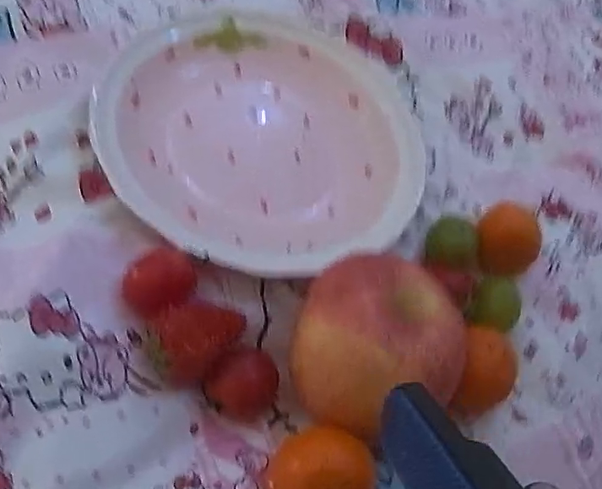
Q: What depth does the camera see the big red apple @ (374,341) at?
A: Roughly 19.6 cm
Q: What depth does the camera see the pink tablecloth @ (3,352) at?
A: Roughly 19.1 cm
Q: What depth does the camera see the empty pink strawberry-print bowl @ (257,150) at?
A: Roughly 31.0 cm
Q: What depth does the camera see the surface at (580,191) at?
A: Roughly 35.4 cm
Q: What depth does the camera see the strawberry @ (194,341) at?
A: Roughly 20.8 cm
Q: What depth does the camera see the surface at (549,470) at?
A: Roughly 23.5 cm
